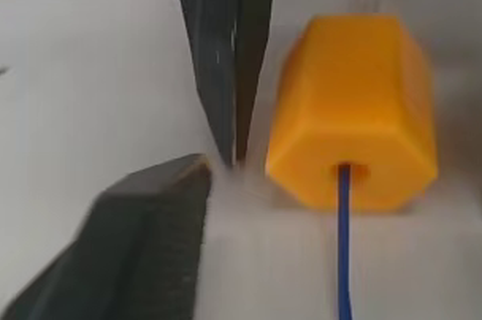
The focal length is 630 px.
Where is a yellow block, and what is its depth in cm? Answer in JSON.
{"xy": [352, 133], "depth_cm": 10.7}
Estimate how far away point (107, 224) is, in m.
0.069
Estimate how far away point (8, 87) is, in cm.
15.0
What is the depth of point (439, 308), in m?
0.115
